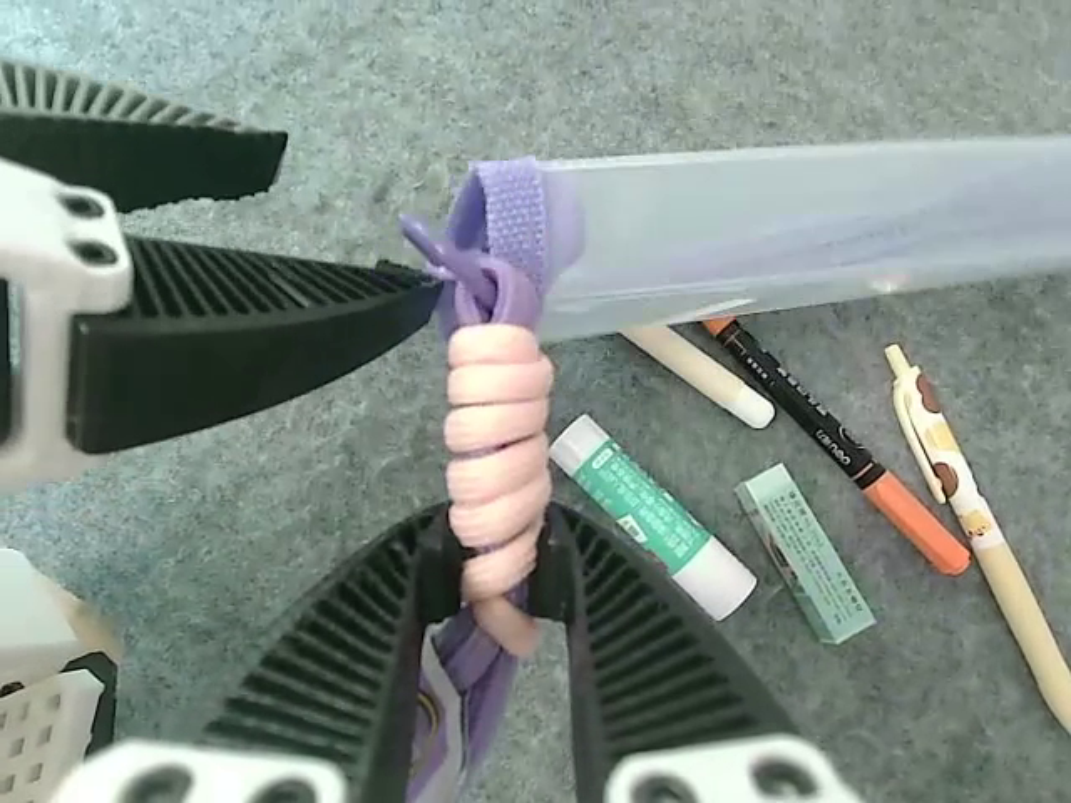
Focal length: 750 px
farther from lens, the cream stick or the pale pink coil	The cream stick.
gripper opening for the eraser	2 centimeters.
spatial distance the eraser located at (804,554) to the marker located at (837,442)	4 centimeters.
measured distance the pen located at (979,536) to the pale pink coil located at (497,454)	21 centimeters.
